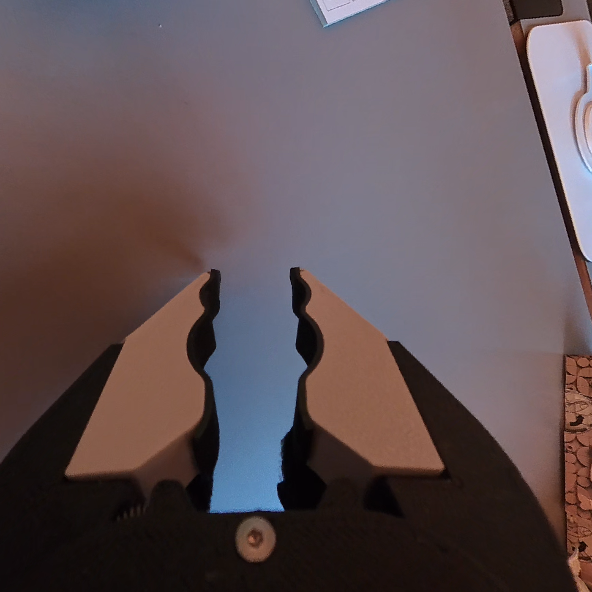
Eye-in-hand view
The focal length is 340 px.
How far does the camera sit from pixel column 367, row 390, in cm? Around 8.1 cm
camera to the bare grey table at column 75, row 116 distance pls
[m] Around 0.129 m
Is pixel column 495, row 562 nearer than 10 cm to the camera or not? Yep
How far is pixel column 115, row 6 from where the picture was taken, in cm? Around 14.1 cm
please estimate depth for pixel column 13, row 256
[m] Around 0.115 m
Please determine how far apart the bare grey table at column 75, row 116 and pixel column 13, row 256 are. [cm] Around 6.1 cm
